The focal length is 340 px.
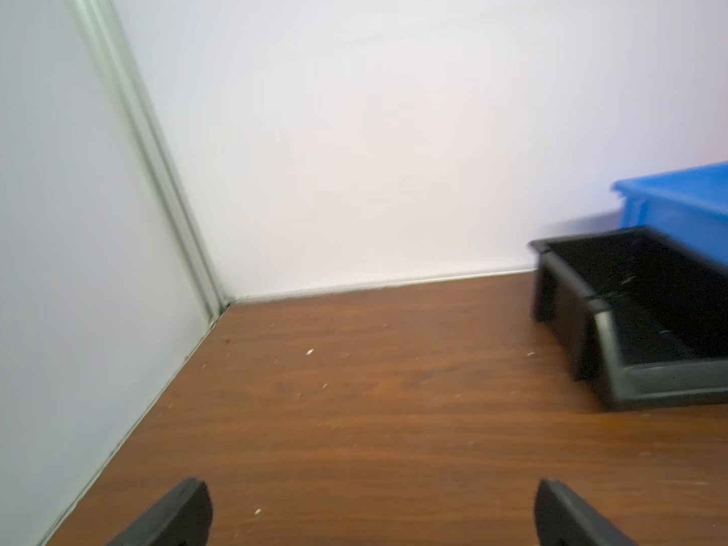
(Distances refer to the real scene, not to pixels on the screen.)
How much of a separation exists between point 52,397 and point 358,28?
478mm

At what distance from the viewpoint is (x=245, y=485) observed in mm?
259

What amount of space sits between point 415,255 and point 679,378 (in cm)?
34.8

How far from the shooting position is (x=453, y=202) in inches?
19.76

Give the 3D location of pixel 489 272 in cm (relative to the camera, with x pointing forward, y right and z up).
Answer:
(52.2, 19.4, -0.1)

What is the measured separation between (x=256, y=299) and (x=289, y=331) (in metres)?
0.158

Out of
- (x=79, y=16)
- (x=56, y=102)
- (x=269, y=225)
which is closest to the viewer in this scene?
(x=56, y=102)

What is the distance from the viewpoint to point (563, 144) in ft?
1.497

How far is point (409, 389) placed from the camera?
321 millimetres

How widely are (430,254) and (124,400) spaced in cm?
43.1

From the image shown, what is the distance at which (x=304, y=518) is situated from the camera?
229mm

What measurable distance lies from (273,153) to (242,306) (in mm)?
215

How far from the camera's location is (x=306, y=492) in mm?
246

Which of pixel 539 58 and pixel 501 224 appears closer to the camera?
pixel 539 58

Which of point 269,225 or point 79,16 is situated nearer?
point 79,16

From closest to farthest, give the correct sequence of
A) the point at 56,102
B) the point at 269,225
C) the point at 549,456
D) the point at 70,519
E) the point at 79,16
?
1. the point at 549,456
2. the point at 70,519
3. the point at 56,102
4. the point at 79,16
5. the point at 269,225

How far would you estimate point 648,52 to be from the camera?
0.406 m

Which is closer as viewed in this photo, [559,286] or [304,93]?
[559,286]

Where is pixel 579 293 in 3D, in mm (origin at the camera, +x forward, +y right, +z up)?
(272, 174, -16)

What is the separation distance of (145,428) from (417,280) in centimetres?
37.8

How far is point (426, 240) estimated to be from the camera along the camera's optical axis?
1.733 ft

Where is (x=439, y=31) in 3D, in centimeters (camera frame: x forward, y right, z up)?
(41.6, 8.9, 26.5)

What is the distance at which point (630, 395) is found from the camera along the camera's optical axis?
0.237 m
